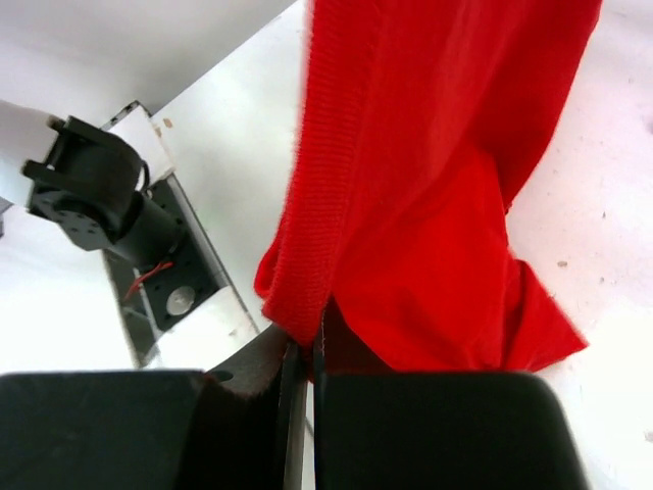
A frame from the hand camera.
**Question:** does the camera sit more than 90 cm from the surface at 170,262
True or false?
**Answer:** False.

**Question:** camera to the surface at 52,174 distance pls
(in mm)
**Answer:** 297 mm.

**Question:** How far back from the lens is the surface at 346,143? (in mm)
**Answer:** 82 mm.

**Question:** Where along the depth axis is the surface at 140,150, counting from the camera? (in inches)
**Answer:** 21.5 in.

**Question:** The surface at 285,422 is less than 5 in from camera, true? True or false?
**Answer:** True.

